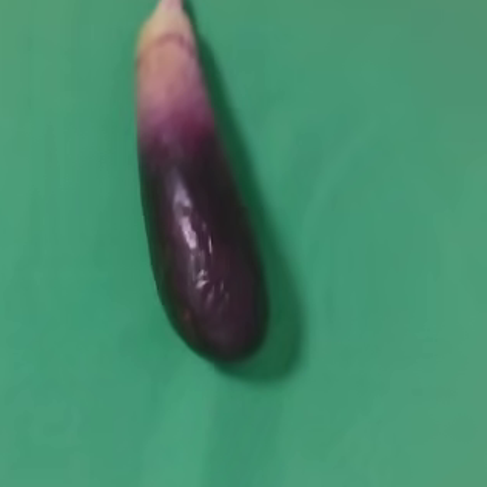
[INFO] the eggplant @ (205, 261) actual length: 146 mm
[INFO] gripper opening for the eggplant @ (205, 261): 36 mm
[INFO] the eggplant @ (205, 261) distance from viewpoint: 350 mm
